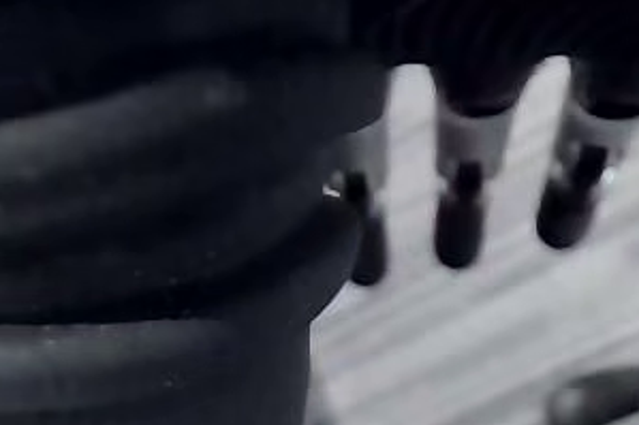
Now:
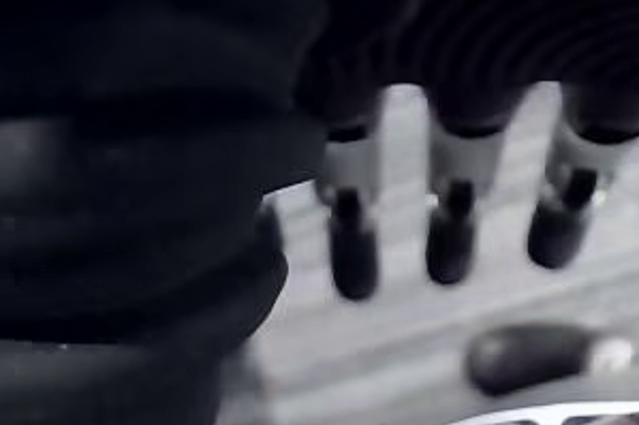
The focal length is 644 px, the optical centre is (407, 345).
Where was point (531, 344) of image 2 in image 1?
[607, 389]
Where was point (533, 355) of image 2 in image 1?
[611, 399]
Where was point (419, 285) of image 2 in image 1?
[489, 349]
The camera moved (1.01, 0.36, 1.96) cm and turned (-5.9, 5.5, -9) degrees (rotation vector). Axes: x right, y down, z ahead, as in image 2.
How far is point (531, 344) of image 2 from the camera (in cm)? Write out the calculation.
In image 1: (607, 389)
Lens distortion: small
Corrected for the turn = (607, 389) rotated by (5.9, -5.5, 9) degrees = (537, 348)
Disparity in x = 537 - 531 = 6 px, too small to triangulate
Depth by eye ≈ 54.0 cm
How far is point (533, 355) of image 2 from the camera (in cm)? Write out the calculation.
In image 1: (611, 399)
Lens distortion: small
Corrected for the turn = (611, 399) rotated by (5.9, -5.5, 9) degrees = (539, 358)
Disparity in x = 539 - 533 = 6 px, too small to triangulate
Depth by eye ≈ 53.9 cm
